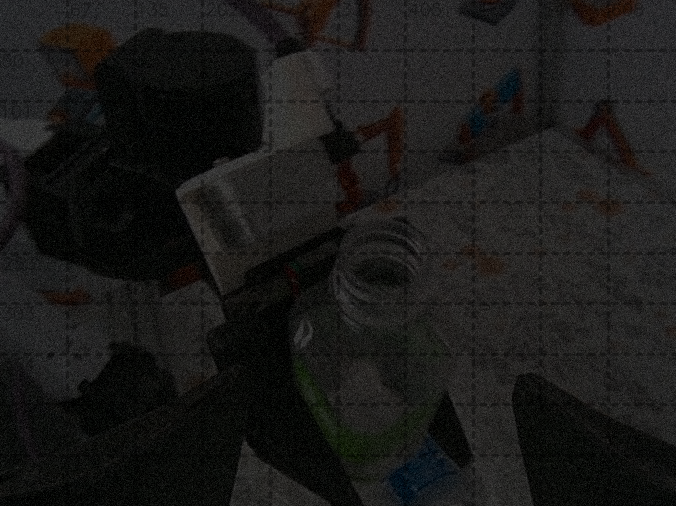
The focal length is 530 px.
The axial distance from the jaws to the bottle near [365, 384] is 2.3 cm.
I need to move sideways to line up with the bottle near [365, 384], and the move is 0.6 cm to the left.
